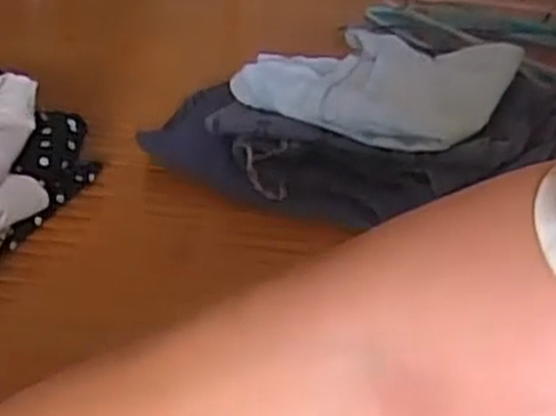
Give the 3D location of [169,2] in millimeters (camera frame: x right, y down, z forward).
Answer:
(-138, -264, 1125)

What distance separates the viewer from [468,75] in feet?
2.275

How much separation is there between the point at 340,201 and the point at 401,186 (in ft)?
0.149

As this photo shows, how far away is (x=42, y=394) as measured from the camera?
25.1 centimetres

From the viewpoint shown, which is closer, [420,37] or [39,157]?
[39,157]

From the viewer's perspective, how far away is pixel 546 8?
98.2 centimetres

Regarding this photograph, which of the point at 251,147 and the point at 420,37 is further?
the point at 420,37

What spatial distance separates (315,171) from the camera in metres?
0.629

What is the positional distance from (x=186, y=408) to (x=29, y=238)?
1.407ft

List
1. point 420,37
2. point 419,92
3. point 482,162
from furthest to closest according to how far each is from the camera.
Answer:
point 420,37 > point 419,92 > point 482,162

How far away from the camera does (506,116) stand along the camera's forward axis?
0.674m

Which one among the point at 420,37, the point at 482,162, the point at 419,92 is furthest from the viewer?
the point at 420,37

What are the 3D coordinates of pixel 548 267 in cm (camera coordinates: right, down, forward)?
(6.7, 1.5, 20.7)

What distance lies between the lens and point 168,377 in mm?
239

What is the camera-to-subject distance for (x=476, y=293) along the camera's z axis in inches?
8.49

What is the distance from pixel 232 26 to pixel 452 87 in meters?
0.522

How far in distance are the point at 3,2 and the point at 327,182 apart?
0.632 meters

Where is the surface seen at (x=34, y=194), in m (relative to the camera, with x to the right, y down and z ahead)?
(-0.171, -0.010, 0.631)

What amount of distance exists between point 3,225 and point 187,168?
0.516 feet

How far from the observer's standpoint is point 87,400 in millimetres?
244

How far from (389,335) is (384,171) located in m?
0.410

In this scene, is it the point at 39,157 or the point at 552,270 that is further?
the point at 39,157

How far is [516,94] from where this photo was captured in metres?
0.697
